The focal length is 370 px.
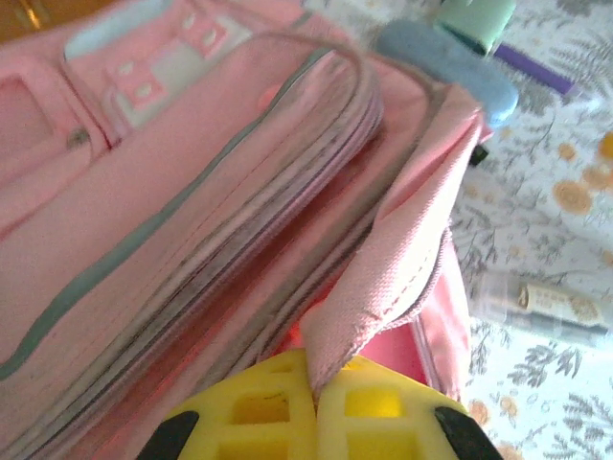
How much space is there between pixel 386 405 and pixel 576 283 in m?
0.344

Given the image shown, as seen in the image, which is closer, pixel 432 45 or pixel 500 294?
pixel 500 294

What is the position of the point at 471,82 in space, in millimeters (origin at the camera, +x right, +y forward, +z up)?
(159, 365, 145)

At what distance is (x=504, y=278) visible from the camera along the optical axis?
31.9 cm

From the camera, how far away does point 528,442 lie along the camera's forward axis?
0.276 metres

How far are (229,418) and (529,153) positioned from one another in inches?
16.40

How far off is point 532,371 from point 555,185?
18.8 centimetres

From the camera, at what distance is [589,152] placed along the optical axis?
394mm

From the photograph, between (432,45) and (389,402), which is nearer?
(389,402)

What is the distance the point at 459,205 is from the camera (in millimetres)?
350

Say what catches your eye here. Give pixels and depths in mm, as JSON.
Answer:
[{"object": "purple pen", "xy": [536, 73], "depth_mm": 425}, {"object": "blue case", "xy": [450, 73], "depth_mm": 366}]

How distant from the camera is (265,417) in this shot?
7.2 cm

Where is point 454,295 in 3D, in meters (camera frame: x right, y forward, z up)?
(0.102, 0.263, -0.046)

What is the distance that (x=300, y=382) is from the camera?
0.240 feet

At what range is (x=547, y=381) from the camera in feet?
0.967

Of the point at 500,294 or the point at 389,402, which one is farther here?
the point at 500,294

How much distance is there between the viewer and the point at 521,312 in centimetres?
30.4

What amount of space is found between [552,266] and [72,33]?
461 mm
